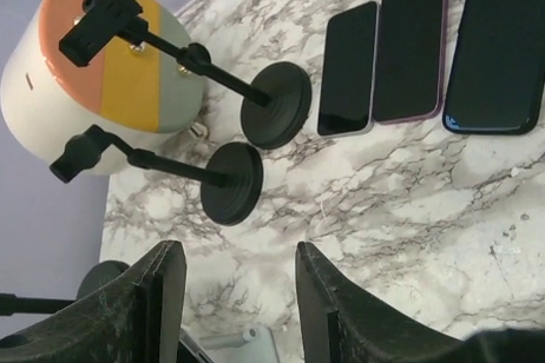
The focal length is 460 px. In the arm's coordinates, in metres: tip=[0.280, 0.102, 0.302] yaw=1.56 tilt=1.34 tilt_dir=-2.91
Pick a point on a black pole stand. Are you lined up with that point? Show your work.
Black pole stand: pixel (277, 101)
Going straight down, the gripper lands at: (536, 311)
Gap right in the image: about -0.222 m
Gap up in the image: about 0.267 m
Image right, in the arm's axes = (cos(yaw), sin(yaw)) = (cos(1.56), sin(1.56)) = (0.011, 1.000)
Image up, in the arm's axes = (-sin(yaw), cos(yaw)) = (-1.000, 0.011)
Move = gap right * image right + gap up * image up = -0.222 * (0.011, 1.000) + 0.267 * (-1.000, 0.011) = (-0.269, -0.219) m
Target = tip + move = (0.280, 0.102) + (-0.269, -0.219) = (0.011, -0.117) m
Distance to move = sqrt((-0.269)^2 + (-0.219)^2) = 0.347 m
Lined up (within 0.02 m)? 0.347 >= 0.02, so no
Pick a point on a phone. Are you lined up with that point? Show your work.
Phone: pixel (500, 66)
Going straight down, the gripper lands at: (536, 311)
Gap right in the image: about 0.019 m (measured in the arm's xy plane; from this camera angle, the point appears left of the landing spot)
Gap up in the image: about 0.194 m
Image right, in the arm's axes = (cos(yaw), sin(yaw)) = (cos(1.56), sin(1.56)) = (0.011, 1.000)
Image up, in the arm's axes = (-sin(yaw), cos(yaw)) = (-1.000, 0.011)
Move = gap right * image right + gap up * image up = 0.019 * (0.011, 1.000) + 0.194 * (-1.000, 0.011) = (-0.194, 0.021) m
Target = tip + move = (0.280, 0.102) + (-0.194, 0.021) = (0.086, 0.123) m
Distance to move = sqrt((-0.194)^2 + 0.021^2) = 0.195 m
Lined up (within 0.02 m)? 0.195 >= 0.02, so no
